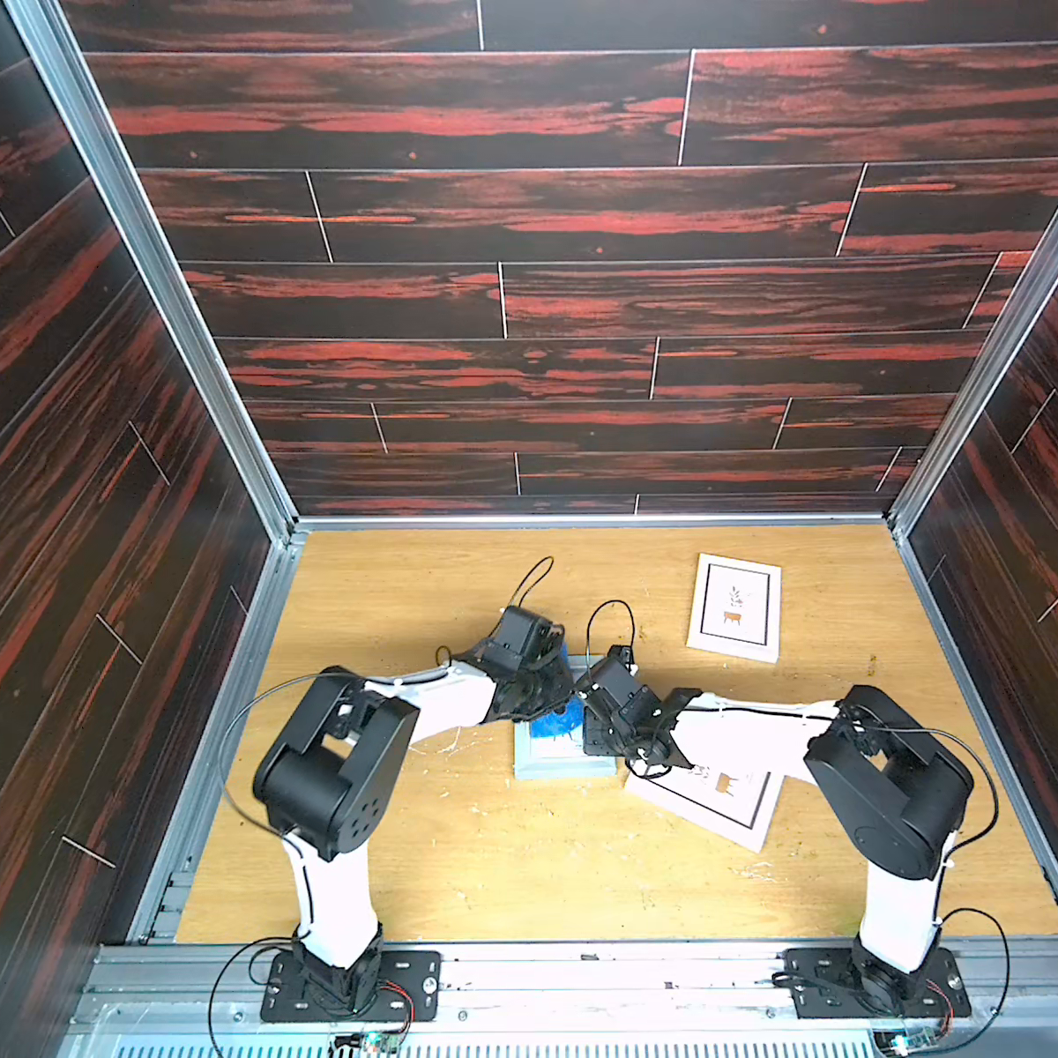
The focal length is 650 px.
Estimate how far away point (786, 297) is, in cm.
91.1
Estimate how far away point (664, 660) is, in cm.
103.7
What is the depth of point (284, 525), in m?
1.242
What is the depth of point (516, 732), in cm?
93.8
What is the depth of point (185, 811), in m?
0.933
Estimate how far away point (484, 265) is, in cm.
87.1
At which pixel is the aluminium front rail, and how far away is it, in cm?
(500, 999), 74.5 cm
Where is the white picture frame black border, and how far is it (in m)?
(737, 608), 1.091 m
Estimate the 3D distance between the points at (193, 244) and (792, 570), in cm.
103.7
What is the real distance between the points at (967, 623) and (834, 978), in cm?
61.9
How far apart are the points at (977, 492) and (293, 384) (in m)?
1.104
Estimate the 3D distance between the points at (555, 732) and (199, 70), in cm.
89.8
